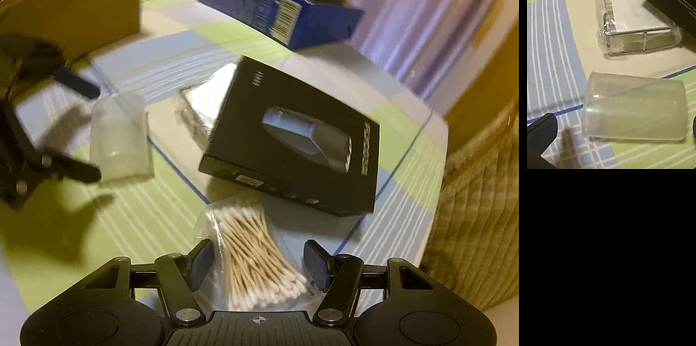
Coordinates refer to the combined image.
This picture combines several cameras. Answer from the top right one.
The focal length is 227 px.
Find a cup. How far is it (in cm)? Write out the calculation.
Location: (635, 106)
Edges: (583, 104), (687, 112)
Apparent span = sqrt((687 - 583)^2 + (112 - 104)^2) = 104 px
Real span: about 7.5 cm
Distance from the camera = focal length * real span / apparent span = 227 * 7.5 / 104 = 16.4 cm
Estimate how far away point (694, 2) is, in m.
0.177
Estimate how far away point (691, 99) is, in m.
0.183
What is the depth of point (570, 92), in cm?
18.8
